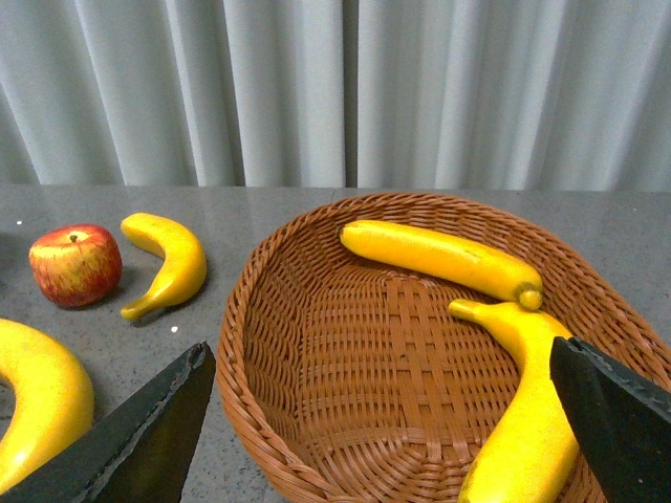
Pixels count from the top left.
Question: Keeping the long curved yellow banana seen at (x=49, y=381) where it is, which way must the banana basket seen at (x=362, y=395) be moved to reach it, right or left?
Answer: Left.

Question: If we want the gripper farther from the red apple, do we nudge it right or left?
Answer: Right.

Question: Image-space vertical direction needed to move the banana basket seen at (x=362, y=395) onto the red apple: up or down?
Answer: Up.

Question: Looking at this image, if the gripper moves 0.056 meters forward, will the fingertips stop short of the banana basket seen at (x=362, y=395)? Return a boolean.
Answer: True

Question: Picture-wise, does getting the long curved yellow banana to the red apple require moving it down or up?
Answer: Up.

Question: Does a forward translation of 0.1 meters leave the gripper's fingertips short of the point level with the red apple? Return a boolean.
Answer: True

